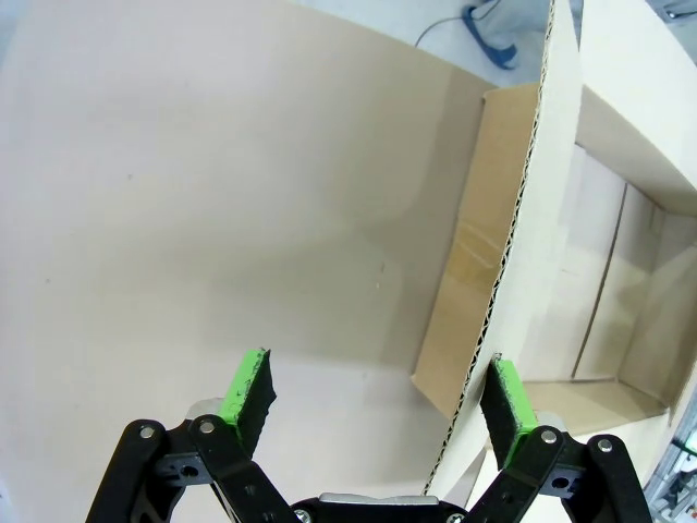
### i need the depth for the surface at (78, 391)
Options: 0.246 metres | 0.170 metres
0.246 metres

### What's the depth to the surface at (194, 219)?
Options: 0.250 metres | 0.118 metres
0.250 metres

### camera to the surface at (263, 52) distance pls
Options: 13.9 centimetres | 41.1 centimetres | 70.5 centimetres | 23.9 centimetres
23.9 centimetres

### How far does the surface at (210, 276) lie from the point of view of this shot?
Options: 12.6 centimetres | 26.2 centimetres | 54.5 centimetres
26.2 centimetres

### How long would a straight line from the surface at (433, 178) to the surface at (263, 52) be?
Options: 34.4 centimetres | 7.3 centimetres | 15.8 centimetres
15.8 centimetres

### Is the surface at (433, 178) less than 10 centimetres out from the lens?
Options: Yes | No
No

